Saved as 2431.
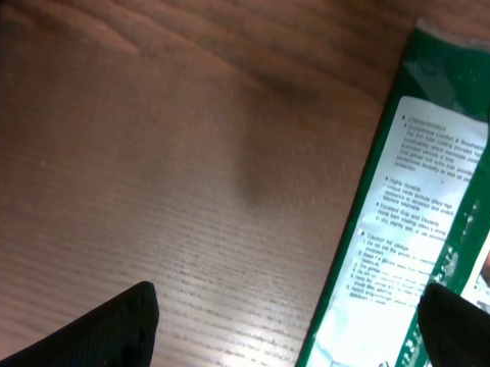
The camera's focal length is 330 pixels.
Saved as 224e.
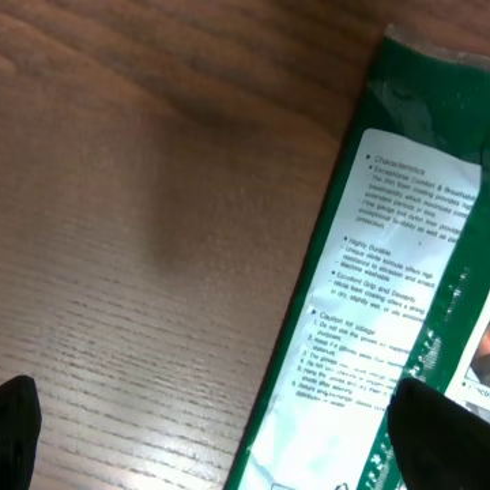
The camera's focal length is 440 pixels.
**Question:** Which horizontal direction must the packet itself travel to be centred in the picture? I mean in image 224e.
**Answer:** Left

